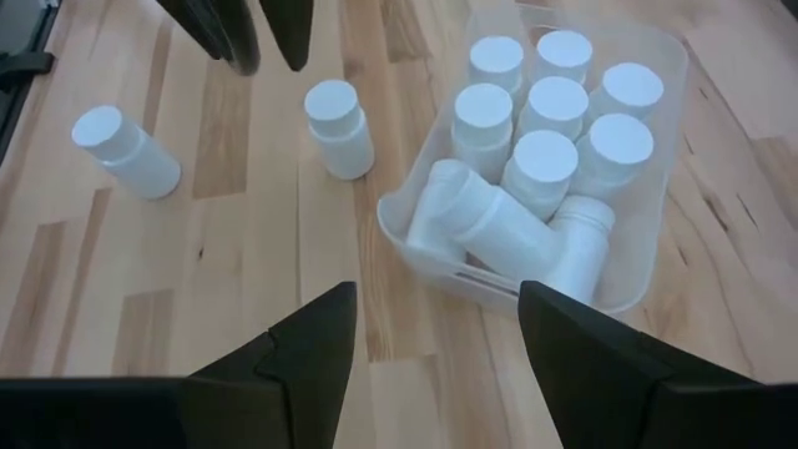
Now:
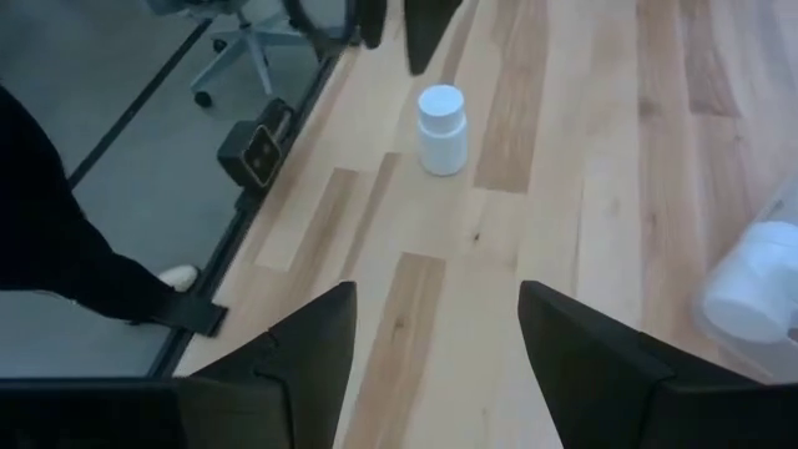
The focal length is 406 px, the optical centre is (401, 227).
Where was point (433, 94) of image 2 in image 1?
[90, 120]
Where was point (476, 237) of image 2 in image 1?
[201, 253]
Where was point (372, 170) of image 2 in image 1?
[82, 214]
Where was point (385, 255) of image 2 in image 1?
[108, 305]
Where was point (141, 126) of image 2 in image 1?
out of view
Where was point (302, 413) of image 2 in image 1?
on the gripper
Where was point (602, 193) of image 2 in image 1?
[317, 168]
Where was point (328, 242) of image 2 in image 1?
[41, 313]
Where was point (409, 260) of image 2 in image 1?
[134, 302]
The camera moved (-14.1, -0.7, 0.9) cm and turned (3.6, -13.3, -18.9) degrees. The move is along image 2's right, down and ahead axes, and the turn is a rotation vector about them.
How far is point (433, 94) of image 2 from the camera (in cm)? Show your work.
Same point in image 1: (90, 120)
Lens distortion: small
Corrected for the turn = (90, 120) rotated by (-3.6, 13.3, 18.9) degrees = (260, 90)
Disparity in x = 260 − 433 = -173 px
Pixels from centre = 260 − 401 = -141 px
Depth = (focal length × move right − pixels from centre × move ahead) / disparity = (406 × (-14.1) − (-141) × 0.9) / (-173) = (-5724.6 − (-126.9)) / (-173) = -5597.7 / (-173) = 32.4 cm
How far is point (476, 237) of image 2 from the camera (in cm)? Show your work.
Same point in image 1: (201, 253)
Lens distortion: small
Corrected for the turn = (201, 253) rotated by (-3.6, 13.3, 18.9) degrees = (304, 229)
Disparity in x = 304 − 476 = -172 px
Pixels from centre = 304 − 401 = -97 px
Depth = (focal length × move right − pixels from centre × move ahead) / disparity = (406 × (-14.1) − (-97) × 0.9) / (-172) = (-5724.6 − (-87.3)) / (-172) = -5637.3 / (-172) = 32.8 cm
